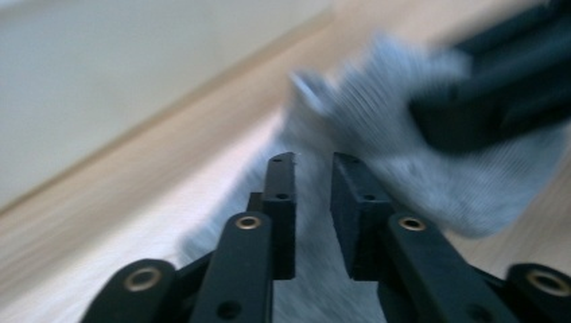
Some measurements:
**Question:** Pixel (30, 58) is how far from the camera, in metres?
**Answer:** 0.100

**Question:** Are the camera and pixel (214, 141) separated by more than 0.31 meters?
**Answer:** Nope.

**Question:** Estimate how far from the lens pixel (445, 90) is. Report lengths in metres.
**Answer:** 0.077

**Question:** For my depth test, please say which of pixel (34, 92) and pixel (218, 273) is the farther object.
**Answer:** pixel (34, 92)

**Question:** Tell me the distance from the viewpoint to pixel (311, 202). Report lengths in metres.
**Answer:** 0.102

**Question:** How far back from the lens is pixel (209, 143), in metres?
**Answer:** 0.153

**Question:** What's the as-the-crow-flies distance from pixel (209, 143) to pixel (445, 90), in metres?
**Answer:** 0.113

